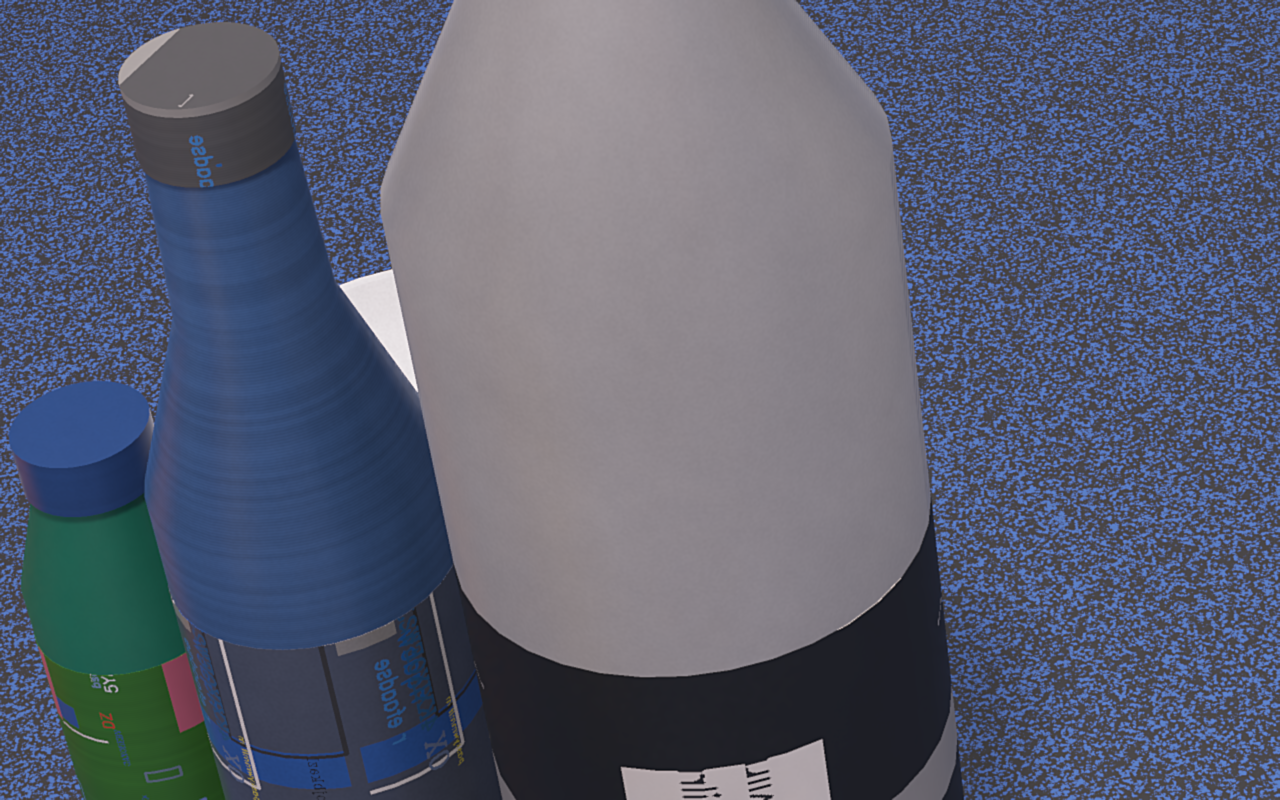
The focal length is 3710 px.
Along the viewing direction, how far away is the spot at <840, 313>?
24.2 in
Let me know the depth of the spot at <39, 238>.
42.2 in
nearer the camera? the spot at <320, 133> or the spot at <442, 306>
The spot at <442, 306>
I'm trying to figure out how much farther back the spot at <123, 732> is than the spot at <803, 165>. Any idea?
7.7 in
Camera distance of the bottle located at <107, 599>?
30.7 in
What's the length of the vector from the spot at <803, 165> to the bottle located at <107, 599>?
9.4 in
